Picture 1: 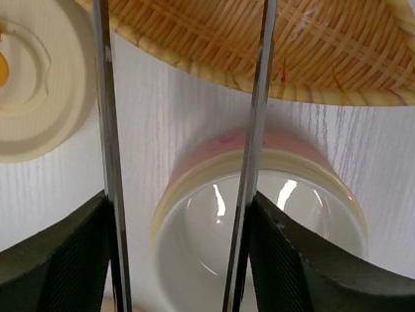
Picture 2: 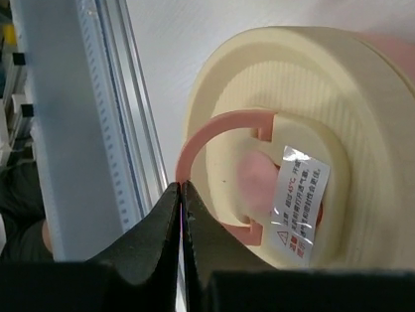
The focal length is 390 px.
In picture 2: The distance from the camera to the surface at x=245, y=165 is 6.1 inches.
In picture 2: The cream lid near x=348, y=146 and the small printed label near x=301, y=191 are 0.9 inches apart.
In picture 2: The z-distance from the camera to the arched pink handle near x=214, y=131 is 5.8 inches.
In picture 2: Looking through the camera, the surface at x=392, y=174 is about 4.2 inches away.
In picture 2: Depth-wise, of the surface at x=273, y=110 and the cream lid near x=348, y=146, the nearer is the cream lid near x=348, y=146.
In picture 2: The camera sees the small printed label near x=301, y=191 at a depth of 5.2 inches.
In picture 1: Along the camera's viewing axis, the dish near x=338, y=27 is 7.8 inches out.
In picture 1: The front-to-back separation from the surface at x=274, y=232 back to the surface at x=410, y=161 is 5.3 inches.
